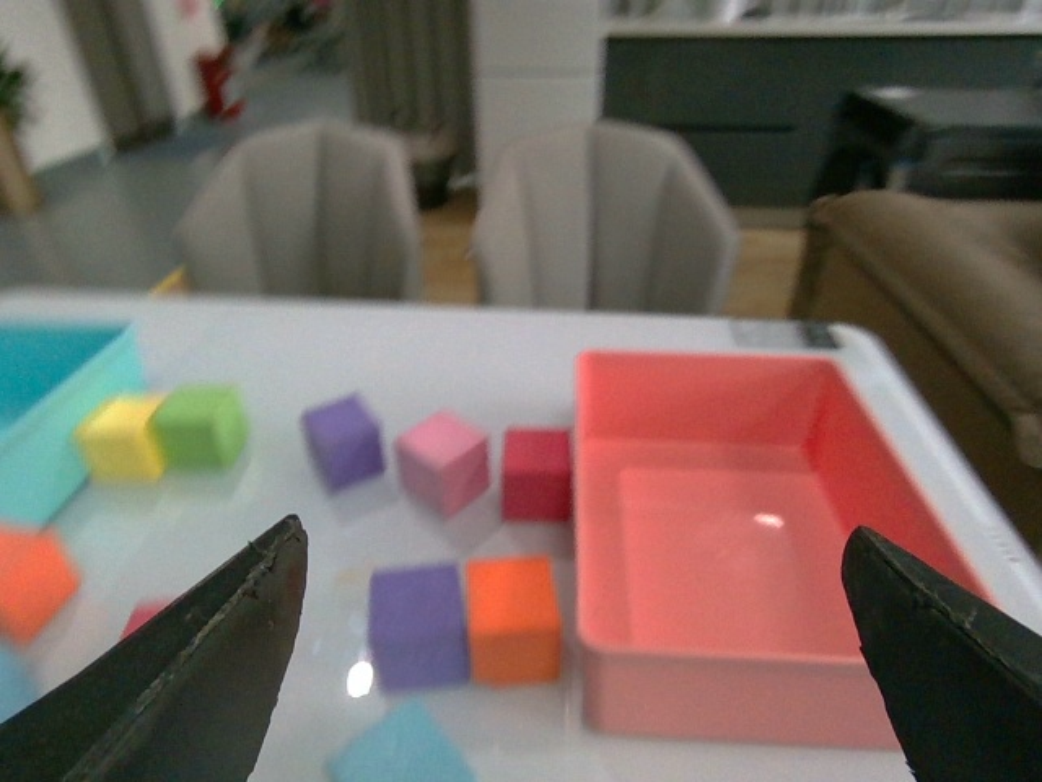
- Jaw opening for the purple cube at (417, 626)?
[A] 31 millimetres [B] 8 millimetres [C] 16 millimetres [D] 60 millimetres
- D
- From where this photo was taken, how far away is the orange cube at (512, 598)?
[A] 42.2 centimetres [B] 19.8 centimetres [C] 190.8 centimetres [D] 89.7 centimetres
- A
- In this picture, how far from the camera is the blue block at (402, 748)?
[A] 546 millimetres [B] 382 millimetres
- B
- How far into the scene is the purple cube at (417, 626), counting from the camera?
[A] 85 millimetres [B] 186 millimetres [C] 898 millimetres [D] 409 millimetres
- D
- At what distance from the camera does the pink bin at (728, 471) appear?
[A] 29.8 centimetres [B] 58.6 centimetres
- B
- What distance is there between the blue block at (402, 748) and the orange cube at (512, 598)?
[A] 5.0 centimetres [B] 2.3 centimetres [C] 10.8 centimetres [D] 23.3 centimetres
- C
